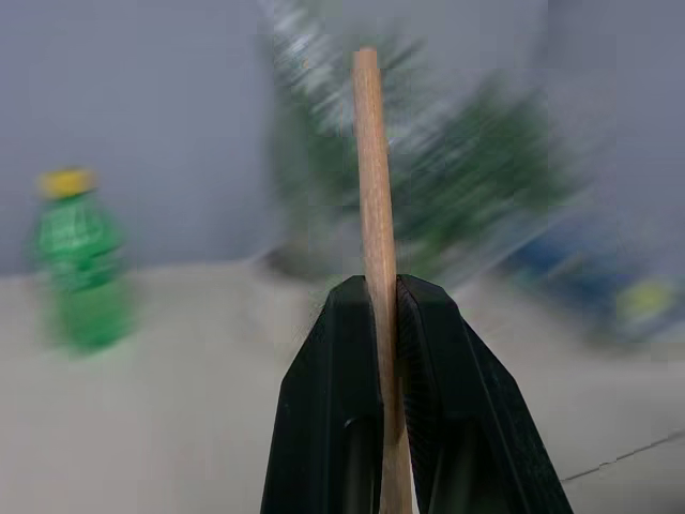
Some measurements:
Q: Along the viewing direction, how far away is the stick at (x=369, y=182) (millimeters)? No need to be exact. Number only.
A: 104
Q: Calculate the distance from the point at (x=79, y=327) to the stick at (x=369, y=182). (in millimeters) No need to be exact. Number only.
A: 367
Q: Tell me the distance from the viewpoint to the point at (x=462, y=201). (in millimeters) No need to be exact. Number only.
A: 289
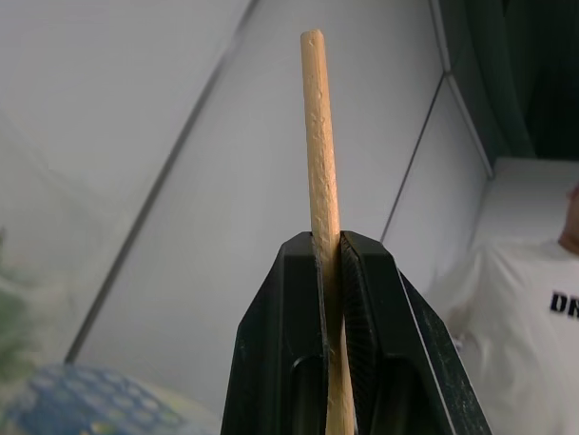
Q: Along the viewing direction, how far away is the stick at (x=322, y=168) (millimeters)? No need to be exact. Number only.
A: 98
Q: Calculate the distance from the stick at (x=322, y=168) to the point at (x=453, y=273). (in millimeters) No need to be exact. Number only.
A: 989
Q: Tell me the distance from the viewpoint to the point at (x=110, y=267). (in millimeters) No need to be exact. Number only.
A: 867
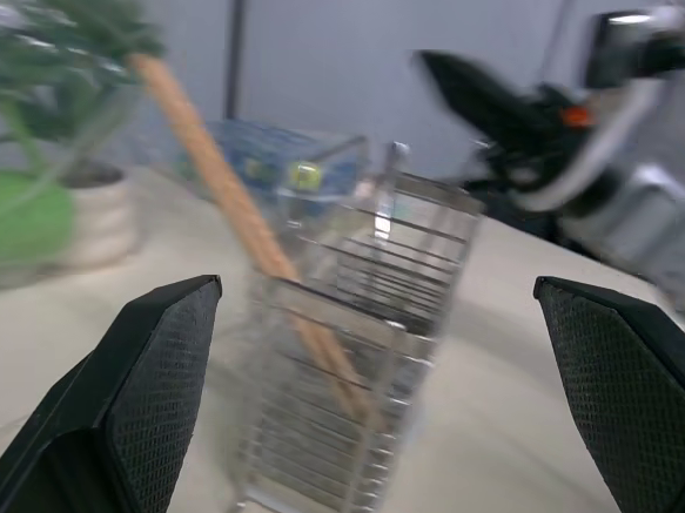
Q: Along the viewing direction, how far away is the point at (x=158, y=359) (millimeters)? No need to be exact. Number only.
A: 69
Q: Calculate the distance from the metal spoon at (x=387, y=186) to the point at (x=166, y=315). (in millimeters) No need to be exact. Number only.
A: 275
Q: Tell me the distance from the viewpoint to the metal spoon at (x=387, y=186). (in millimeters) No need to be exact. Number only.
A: 334
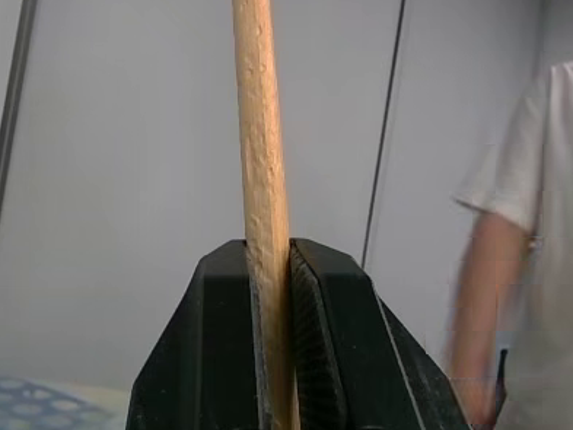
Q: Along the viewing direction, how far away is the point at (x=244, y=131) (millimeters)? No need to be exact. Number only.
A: 99
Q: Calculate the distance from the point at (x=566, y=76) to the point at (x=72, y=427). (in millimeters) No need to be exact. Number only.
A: 873
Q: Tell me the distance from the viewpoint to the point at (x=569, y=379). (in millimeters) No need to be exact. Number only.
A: 901
